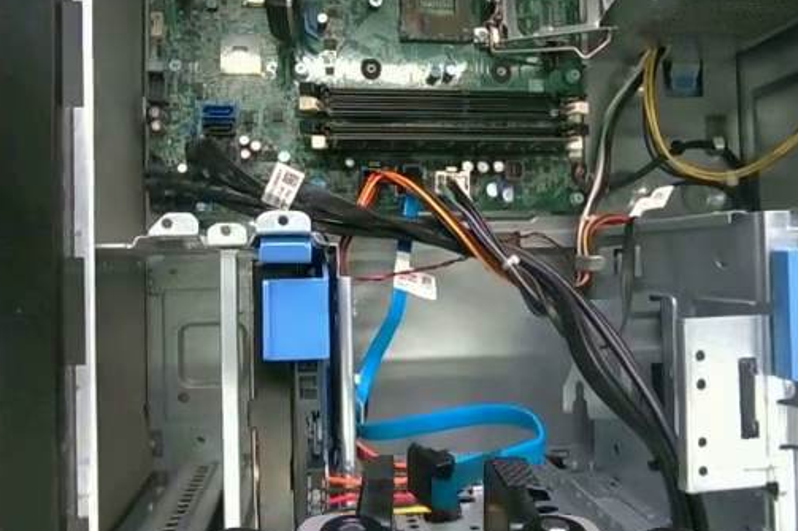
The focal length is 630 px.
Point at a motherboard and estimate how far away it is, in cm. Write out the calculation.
Position in the image: (359, 15)
Edge pixels: (149, 30), (588, 35)
Apparent size = √((588 - 149)² + (35 - 30)²) = 439 px
True size ≈ 23.9 cm
Distance = focal length · true size / apparent size = 630 · 23.9 / 439 = 34.3 cm
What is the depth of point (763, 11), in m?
0.31
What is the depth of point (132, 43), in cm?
31.3
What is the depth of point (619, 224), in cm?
33.8
